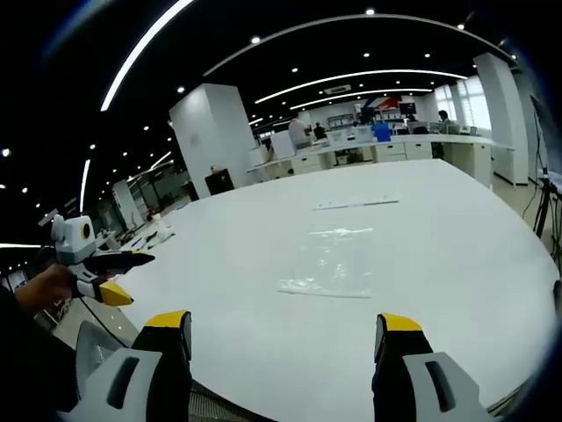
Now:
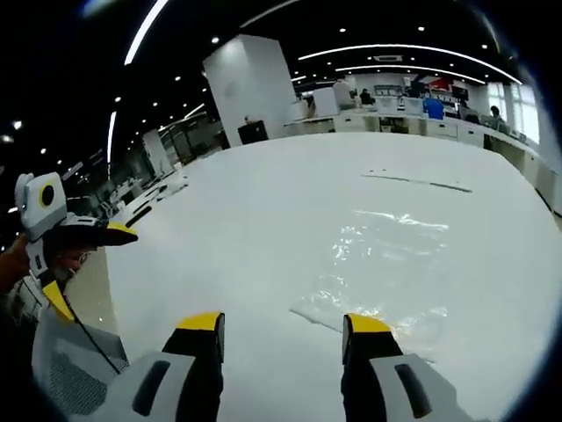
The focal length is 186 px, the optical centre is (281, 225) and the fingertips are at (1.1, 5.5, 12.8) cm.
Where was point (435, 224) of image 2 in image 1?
[365, 235]
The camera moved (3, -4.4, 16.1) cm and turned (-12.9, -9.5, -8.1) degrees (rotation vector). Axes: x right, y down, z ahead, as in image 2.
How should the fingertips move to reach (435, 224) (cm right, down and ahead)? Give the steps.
Same point in image 1: (365, 235)
Lens distortion: too large to triangulate
Depth by eye ≈ 22.3 cm
Right of the camera ≈ 24.5 cm
Down from the camera ≈ -0.2 cm
Offset = (right, down, depth) − fingertips = (24.5, -0.2, 22.3) − (1.1, 5.5, 12.8) = (23.4, -5.7, 9.5) cm
Is that point where the fingertips would close? no
